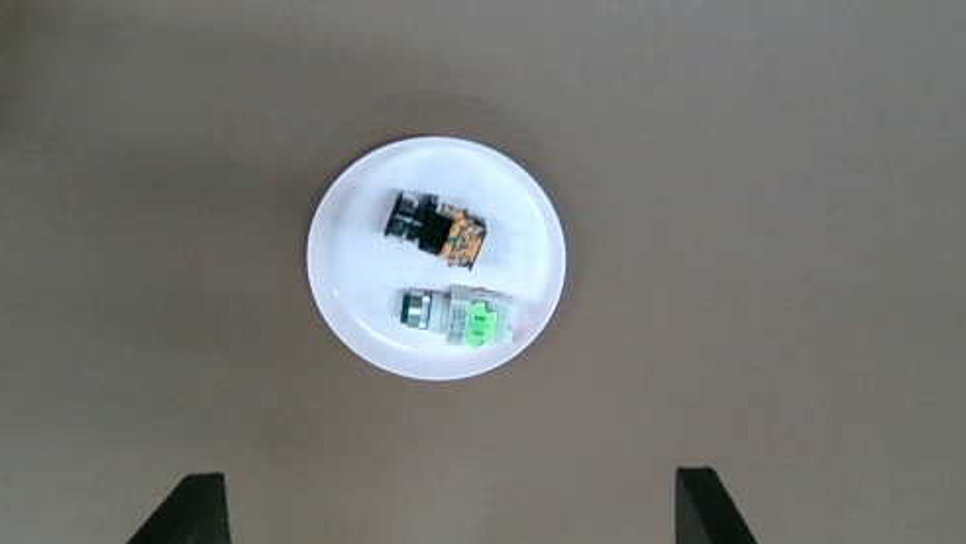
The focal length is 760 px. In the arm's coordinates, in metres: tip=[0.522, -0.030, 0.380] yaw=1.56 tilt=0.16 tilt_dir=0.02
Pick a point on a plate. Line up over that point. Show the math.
Plate: pixel (364, 268)
Where the gripper would land: (476, 147)
Error right in the picture ≈ -0.084 m
Error up in the picture ≈ -0.088 m
Picture right, in the arm's axes = (cos(yaw), sin(yaw)) = (cos(1.56), sin(1.56)) = (0.011, 1.000)
Picture up, in the arm's axes = (-sin(yaw), cos(yaw)) = (-1.000, 0.011)
Move = error right · picture right + error up · picture up = -0.084 · (0.011, 1.000) + (-0.088) · (-1.000, 0.011) = (0.087, -0.085) m
New position = tip + move = (0.522, -0.030) + (0.087, -0.085) = (0.609, -0.115) m
Length of the move = √(0.087² + (-0.085)²) = 0.122 m
Lined up already (within 0.02 m)? 0.122 ≥ 0.02, so no
